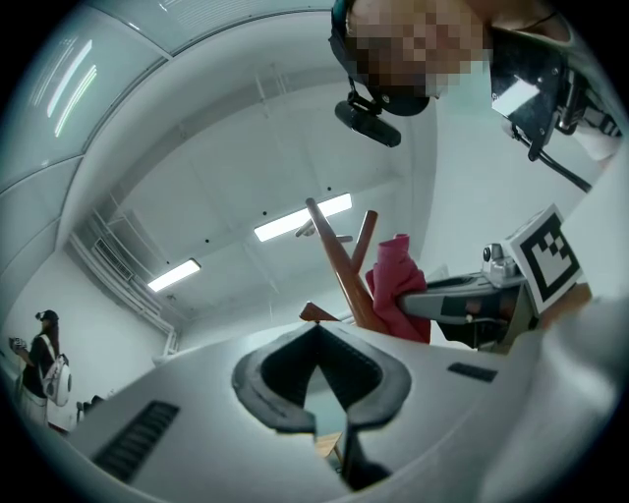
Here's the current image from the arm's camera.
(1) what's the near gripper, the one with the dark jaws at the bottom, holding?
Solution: it doesn't look like it's holding anything between its jaws.
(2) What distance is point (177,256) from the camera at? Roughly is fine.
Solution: ~193 centimetres.
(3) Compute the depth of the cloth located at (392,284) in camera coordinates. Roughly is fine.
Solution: ~14 centimetres.
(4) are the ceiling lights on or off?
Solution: the ceiling lights are on.
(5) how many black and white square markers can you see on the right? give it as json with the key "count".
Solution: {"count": 1}
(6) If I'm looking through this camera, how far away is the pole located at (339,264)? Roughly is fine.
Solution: ~22 centimetres.
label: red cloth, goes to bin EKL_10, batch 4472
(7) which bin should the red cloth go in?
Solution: the red cloth should go in bin EKL_10.
